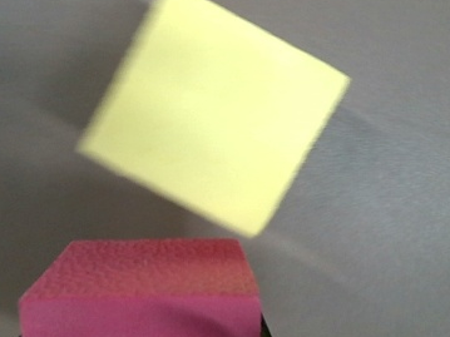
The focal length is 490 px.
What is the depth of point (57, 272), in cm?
13.0
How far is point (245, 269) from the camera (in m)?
0.133
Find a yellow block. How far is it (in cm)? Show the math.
Pixel: (211, 115)
Edge pixels: (167, 197), (259, 27)
Span in pixels = sqrt((259 - 167)^2 + (197 - 27)^2) = 193 px
Physical span: about 6.1 cm
Depth = focal length * physical span / span in pixels = 490 * 6.1 / 193 = 15.5 cm
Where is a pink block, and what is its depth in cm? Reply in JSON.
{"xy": [142, 328], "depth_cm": 11.3}
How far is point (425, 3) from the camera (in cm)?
20.1
